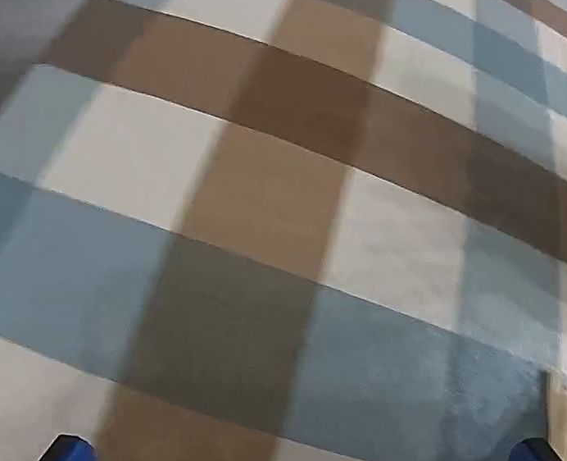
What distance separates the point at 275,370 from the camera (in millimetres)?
179

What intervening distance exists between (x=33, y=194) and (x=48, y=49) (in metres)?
0.089

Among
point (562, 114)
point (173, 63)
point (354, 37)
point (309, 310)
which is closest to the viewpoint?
point (309, 310)

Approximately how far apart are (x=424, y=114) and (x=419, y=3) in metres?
0.117

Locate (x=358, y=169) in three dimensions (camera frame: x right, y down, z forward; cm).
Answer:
(3.5, -2.9, 23.4)

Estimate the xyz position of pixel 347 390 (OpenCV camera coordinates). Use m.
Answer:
(0.024, 0.060, 0.181)

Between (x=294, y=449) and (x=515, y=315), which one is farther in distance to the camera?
(x=515, y=315)

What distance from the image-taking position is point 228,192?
0.210 metres

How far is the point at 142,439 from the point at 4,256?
0.288 ft

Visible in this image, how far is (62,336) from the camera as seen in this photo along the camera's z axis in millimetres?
166

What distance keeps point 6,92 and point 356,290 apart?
0.631 metres

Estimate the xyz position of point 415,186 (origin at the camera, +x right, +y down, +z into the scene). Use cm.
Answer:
(6.3, -2.2, 23.8)

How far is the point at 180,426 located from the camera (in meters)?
0.161

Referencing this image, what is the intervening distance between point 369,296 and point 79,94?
160 mm

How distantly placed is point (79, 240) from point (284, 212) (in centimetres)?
8.5

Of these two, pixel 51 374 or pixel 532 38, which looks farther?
pixel 532 38

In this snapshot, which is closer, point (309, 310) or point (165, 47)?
point (309, 310)

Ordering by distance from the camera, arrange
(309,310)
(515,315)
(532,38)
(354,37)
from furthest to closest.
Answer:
1. (532,38)
2. (354,37)
3. (515,315)
4. (309,310)

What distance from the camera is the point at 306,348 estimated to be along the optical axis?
0.610ft

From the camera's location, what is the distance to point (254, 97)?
0.787ft

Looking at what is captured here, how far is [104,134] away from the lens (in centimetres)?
21.0

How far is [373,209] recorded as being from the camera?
22.5 cm

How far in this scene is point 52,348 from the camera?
16.3cm
